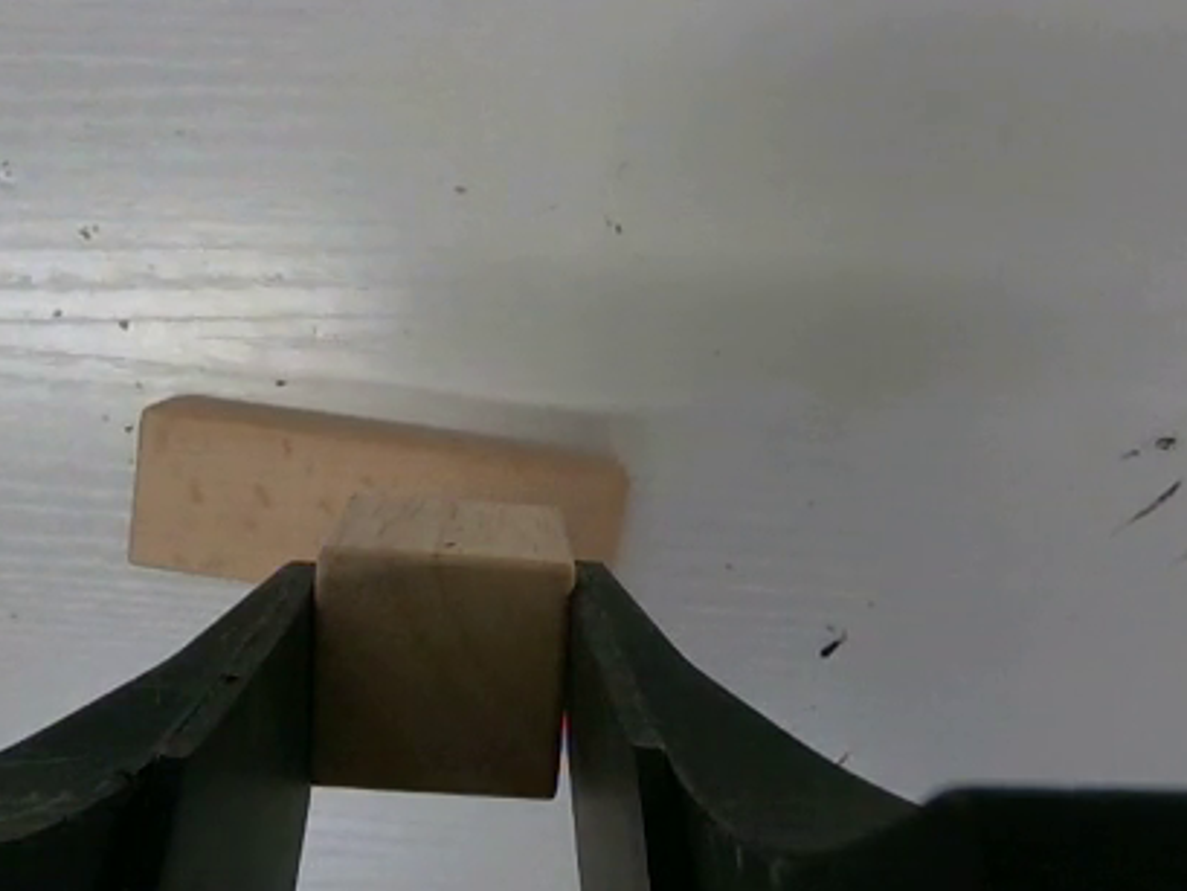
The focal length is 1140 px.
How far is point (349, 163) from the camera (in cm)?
21.1
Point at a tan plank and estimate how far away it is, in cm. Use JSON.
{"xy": [245, 486], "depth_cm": 20.6}
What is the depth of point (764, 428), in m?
0.218
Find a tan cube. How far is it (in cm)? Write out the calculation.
Location: (439, 668)
Edge pixels: (431, 792), (450, 499)
Size in the image = √((450 − 431)² + (792 − 499)²) = 294 px
Real size ≈ 3.6 cm
Depth = focal length × real size ÷ size in the image = 1140 × 3.6 ÷ 294 = 14.0 cm
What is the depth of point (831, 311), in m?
0.214
